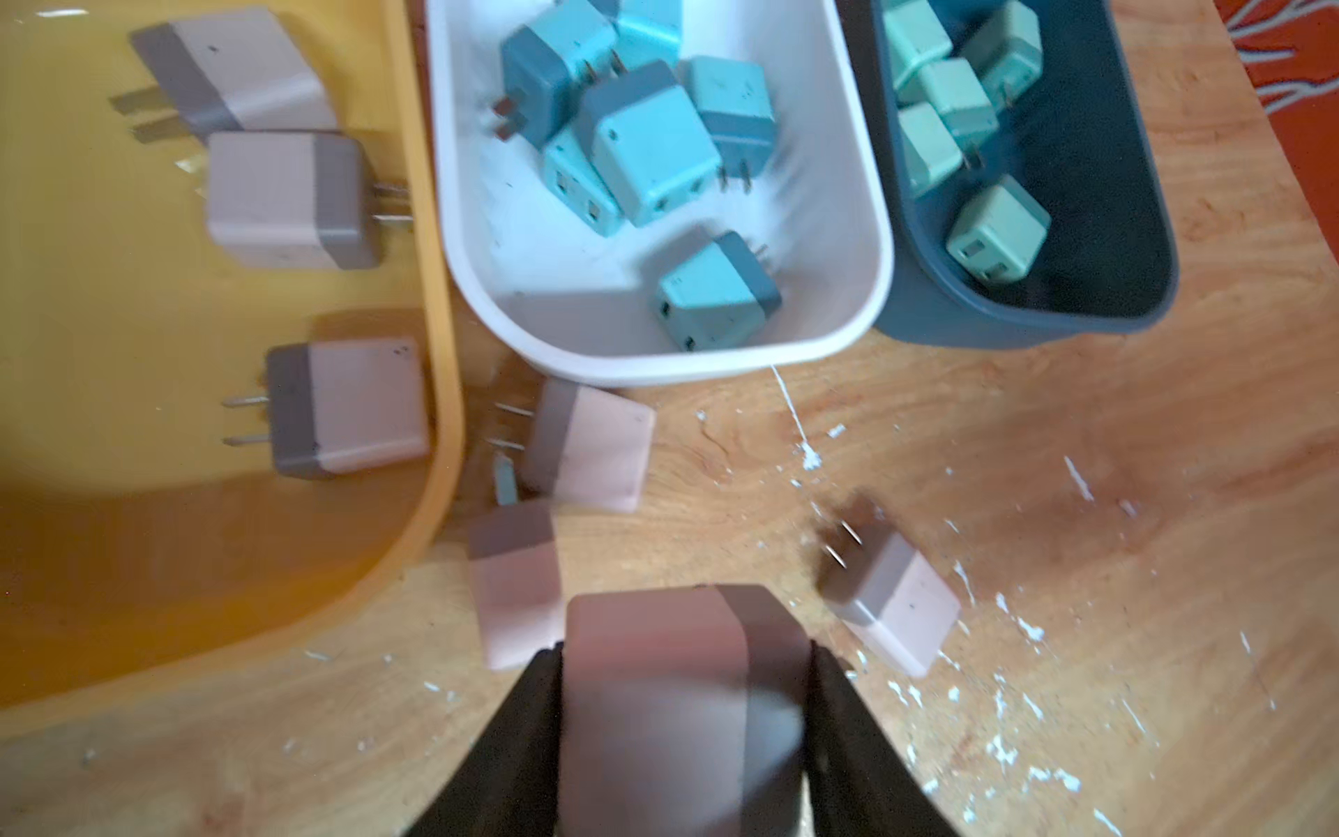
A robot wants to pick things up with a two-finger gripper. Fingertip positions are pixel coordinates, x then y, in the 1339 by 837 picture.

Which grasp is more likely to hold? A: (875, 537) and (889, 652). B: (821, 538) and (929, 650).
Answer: B

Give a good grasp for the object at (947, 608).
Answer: [[875, 489], [890, 709]]

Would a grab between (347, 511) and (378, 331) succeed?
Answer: Yes

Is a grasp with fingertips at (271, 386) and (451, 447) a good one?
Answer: No

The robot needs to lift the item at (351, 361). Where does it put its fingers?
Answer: [[360, 505], [369, 335]]

